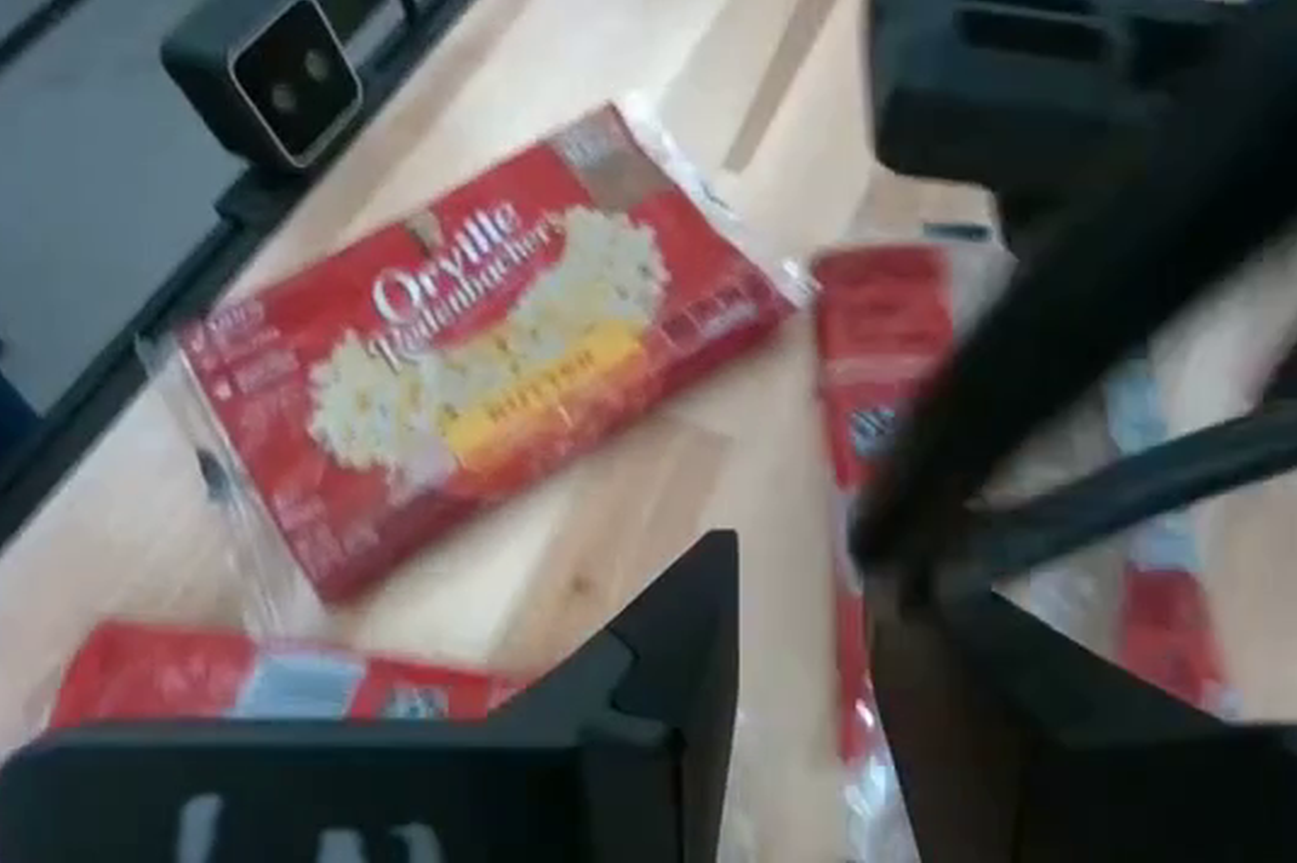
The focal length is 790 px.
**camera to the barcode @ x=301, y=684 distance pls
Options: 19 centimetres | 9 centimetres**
19 centimetres

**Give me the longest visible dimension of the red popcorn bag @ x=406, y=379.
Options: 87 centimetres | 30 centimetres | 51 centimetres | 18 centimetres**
18 centimetres

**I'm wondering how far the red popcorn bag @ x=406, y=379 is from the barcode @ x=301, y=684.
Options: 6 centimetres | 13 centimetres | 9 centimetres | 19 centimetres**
9 centimetres

